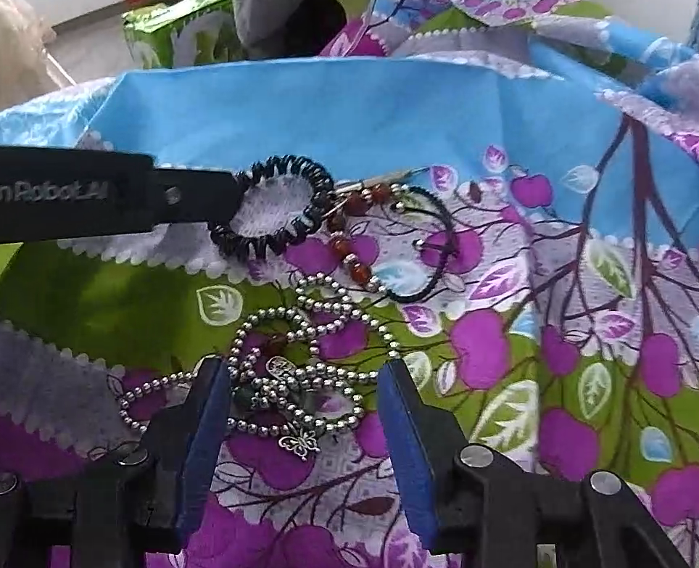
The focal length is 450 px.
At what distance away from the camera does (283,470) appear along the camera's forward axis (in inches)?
4.69

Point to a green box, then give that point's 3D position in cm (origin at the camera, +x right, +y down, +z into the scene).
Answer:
[179, 26], at (-23.8, -37.2, 53.0)

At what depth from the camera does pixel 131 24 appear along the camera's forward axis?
53.4 centimetres

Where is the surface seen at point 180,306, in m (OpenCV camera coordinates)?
(-0.060, 0.009, 0.153)

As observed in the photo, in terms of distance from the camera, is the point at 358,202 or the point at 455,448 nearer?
the point at 455,448

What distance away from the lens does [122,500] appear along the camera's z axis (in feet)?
0.21

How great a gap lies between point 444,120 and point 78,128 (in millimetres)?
207

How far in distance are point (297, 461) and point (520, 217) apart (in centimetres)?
11.5

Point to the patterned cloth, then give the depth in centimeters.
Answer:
(592, 352), 13.5 centimeters

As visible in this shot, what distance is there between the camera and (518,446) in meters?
0.11

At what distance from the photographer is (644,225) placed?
16.0 centimetres

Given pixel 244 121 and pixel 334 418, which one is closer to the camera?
pixel 334 418

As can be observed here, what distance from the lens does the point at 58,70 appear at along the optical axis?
2.135 feet

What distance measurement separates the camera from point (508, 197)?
17.3 cm

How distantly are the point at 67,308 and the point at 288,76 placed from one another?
0.15 m

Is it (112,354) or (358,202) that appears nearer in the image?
(112,354)

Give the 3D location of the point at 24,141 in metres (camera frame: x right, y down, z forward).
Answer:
(-0.227, -0.099, 0.240)

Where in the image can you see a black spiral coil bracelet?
(273,207)

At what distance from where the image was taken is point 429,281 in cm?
15.3

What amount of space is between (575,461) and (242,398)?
0.10 meters
